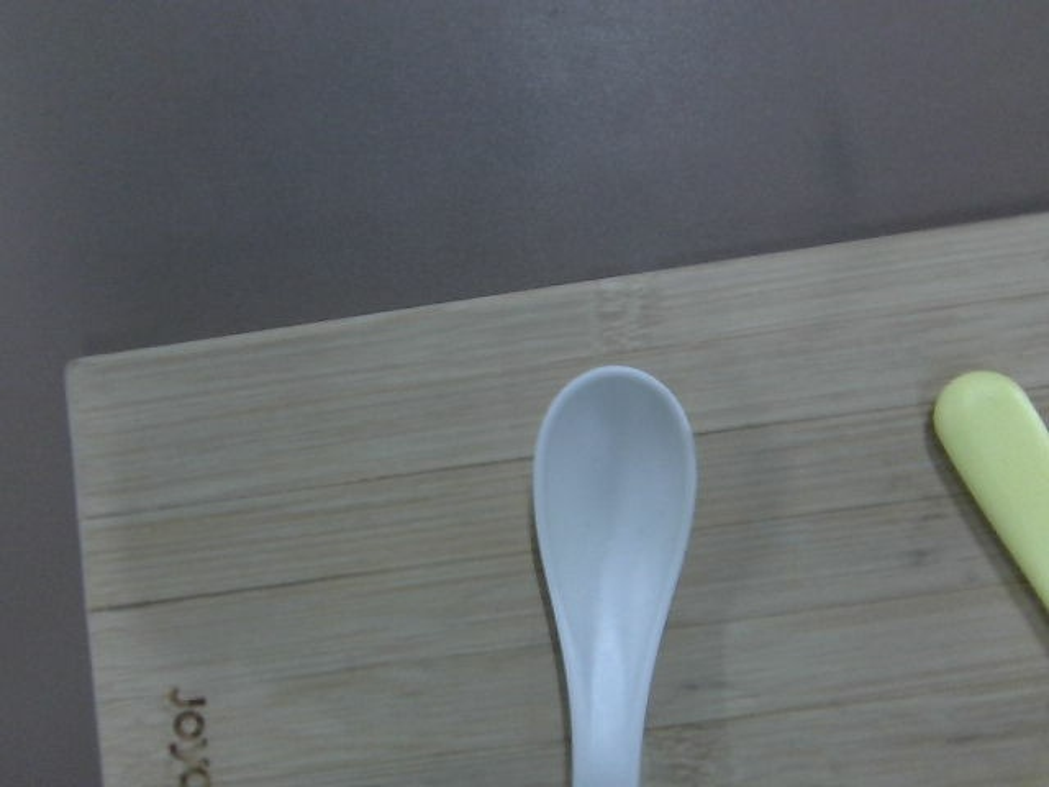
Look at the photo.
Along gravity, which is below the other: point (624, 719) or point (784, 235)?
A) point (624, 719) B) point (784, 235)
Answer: B) point (784, 235)
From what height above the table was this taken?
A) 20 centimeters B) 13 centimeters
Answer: A) 20 centimeters
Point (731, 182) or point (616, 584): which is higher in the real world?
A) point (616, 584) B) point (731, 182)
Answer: A) point (616, 584)
